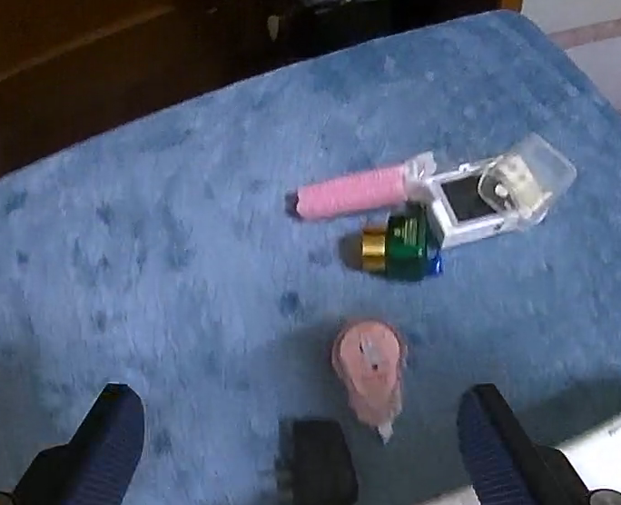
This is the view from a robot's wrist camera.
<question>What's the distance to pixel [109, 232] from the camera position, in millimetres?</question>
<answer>About 425 millimetres from the camera.</answer>
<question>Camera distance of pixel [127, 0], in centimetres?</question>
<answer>I'd estimate 121.8 centimetres.</answer>
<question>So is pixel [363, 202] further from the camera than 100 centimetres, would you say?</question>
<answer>Nope.</answer>
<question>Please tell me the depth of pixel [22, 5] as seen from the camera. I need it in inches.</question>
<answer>About 43.6 inches.</answer>
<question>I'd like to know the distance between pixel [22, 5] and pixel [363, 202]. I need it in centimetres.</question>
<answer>approx 115.5 centimetres</answer>
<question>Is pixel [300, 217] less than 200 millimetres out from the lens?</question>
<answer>Nope.</answer>
